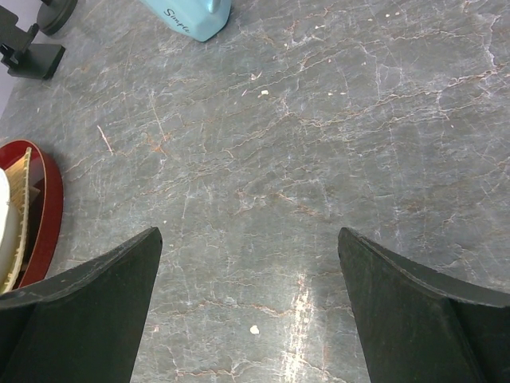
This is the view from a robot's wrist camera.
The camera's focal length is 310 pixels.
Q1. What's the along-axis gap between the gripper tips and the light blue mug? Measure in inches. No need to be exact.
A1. 10 inches

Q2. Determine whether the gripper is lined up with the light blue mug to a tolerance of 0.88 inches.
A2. no

